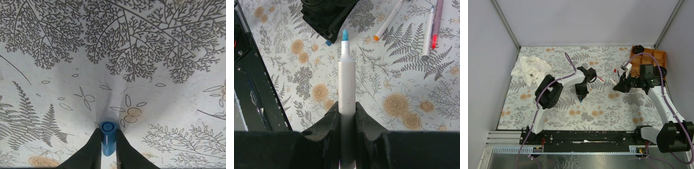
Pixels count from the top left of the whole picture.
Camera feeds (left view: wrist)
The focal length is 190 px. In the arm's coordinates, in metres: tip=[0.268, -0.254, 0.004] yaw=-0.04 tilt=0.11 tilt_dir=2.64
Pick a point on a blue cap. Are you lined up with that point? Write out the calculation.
Blue cap: pixel (107, 128)
Where the gripper would land: (109, 131)
Offset right in the picture: about -0.001 m
Offset up in the picture: about 0.006 m
Picture right, in the arm's axes = (cos(yaw), sin(yaw)) = (cos(-0.04), sin(-0.04)) = (0.999, -0.040)
Picture up, in the arm's axes = (-sin(yaw), cos(yaw)) = (0.040, 0.999)
Move = offset right * picture right + offset up * picture up = -0.001 * (0.999, -0.040) + 0.006 * (0.040, 0.999) = (-0.001, 0.006) m
New position = tip + move = (0.268, -0.254) + (-0.001, 0.006) = (0.267, -0.248) m
Length of the move = sqrt((-0.001)^2 + 0.006^2) = 0.006 m
Lined up (within 0.02 m)? 0.006 < 0.02, so yes
